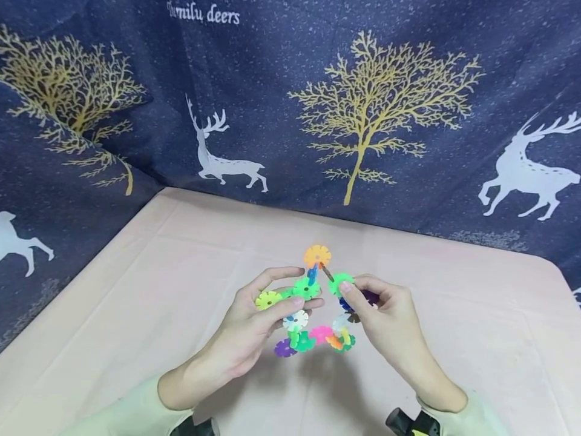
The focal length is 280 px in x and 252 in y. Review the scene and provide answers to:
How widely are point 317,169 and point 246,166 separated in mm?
152

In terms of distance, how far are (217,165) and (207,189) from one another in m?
0.169

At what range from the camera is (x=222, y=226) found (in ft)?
2.226

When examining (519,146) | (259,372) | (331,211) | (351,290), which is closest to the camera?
(351,290)

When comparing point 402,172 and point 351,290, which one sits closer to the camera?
point 351,290

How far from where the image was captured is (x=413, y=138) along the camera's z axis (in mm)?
503

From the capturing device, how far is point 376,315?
304mm

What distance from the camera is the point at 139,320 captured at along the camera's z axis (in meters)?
0.501

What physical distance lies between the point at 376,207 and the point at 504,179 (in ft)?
0.821

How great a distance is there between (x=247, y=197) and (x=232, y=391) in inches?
18.04

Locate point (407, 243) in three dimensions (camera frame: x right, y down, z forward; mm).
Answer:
(278, 67, 671)

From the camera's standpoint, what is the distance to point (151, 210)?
0.707m

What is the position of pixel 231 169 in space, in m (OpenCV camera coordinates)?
(-0.124, -0.115, 0.604)

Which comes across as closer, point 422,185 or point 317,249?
point 317,249

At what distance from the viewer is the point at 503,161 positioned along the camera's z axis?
1.729 ft

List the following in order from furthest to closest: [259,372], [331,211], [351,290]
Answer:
1. [331,211]
2. [259,372]
3. [351,290]

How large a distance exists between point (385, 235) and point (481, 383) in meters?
0.357

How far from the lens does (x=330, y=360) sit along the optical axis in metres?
0.470

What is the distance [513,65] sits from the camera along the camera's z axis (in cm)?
39.2

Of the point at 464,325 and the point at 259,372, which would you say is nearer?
the point at 259,372

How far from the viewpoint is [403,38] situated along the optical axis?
1.223 feet

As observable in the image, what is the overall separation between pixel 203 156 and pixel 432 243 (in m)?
0.566

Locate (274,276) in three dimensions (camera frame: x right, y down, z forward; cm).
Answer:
(-2.0, 8.0, 34.7)
